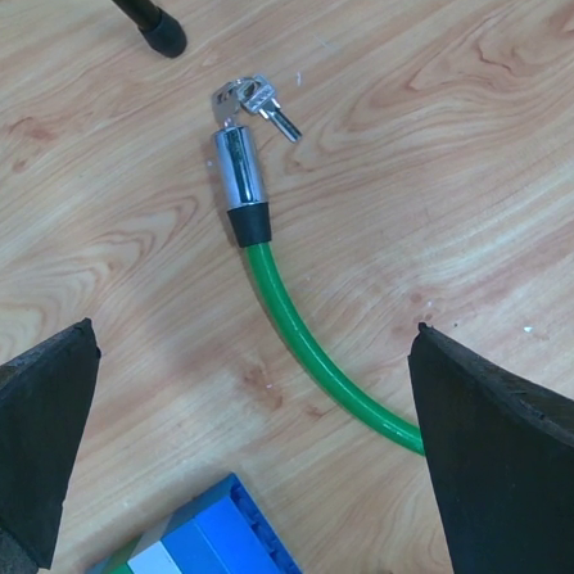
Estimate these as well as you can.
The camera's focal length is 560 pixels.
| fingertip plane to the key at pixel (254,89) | 7 in |
